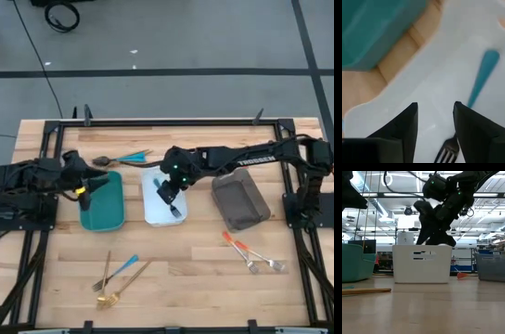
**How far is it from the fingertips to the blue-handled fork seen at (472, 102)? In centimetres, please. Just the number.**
8.3

